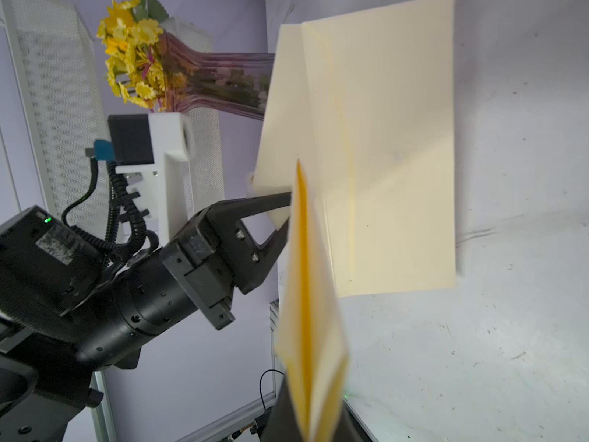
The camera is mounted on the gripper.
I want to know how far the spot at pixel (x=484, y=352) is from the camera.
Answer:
The depth is 21.5 cm.
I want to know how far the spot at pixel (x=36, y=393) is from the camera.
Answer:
The depth is 16.7 cm.
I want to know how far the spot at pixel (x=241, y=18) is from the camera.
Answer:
The depth is 53.2 cm.
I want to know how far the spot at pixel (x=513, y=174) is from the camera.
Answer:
The depth is 17.9 cm.
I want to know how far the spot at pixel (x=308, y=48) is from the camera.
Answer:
The depth is 18.7 cm.
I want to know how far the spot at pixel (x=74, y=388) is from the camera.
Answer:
The depth is 18.4 cm.
